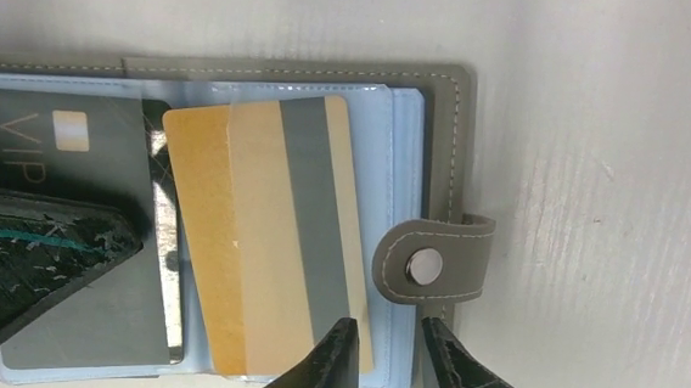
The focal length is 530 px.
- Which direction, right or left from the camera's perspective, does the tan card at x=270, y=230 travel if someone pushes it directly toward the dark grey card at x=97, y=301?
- Left.
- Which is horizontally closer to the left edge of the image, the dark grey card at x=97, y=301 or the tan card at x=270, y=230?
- The dark grey card.
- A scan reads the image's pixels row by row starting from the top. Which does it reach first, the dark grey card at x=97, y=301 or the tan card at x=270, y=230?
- The tan card.
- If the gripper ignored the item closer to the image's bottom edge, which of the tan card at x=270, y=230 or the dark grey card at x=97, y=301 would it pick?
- The tan card.
